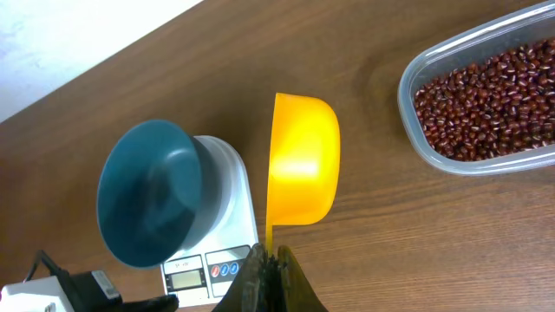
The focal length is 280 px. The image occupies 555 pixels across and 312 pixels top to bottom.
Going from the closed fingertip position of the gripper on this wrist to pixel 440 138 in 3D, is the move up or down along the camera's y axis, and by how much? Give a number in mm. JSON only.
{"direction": "up", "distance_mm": 51}

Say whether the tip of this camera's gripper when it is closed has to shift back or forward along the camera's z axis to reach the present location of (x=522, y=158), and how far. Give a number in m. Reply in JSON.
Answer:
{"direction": "forward", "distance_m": 0.110}

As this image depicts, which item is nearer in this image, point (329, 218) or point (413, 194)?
point (413, 194)

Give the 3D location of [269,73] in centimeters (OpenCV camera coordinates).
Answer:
(-0.8, -11.9, 40.8)

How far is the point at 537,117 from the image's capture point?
228 mm

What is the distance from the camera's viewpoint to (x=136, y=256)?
32.6 cm

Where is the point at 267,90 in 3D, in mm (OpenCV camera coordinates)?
(-11, -93, 403)

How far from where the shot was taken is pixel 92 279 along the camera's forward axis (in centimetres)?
20.9

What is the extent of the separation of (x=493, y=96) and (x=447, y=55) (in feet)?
0.181

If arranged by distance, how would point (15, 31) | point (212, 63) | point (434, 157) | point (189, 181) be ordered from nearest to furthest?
1. point (434, 157)
2. point (189, 181)
3. point (212, 63)
4. point (15, 31)

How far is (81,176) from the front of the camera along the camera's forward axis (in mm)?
547

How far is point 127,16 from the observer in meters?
0.507

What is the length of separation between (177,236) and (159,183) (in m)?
0.082

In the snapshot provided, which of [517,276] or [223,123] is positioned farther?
[223,123]

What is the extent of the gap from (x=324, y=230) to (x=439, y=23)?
10.81 inches

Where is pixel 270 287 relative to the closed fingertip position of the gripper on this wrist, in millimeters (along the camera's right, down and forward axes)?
(-1, 0, -20)

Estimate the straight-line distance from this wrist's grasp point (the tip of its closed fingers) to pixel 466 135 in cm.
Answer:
23.7

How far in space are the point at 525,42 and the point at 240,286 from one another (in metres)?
0.317

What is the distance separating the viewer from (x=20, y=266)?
22.43 inches

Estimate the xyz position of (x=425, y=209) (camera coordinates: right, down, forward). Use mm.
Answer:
(156, 56, 290)

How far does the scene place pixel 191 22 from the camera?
1.650 feet

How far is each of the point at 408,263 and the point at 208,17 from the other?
1.561 feet

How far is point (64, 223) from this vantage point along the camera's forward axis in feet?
1.770

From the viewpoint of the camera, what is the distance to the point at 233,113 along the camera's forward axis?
420 millimetres

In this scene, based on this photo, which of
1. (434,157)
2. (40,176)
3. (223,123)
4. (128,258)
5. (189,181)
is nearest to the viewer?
(434,157)

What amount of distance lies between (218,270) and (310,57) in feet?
1.004

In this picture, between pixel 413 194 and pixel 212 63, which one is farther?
pixel 212 63
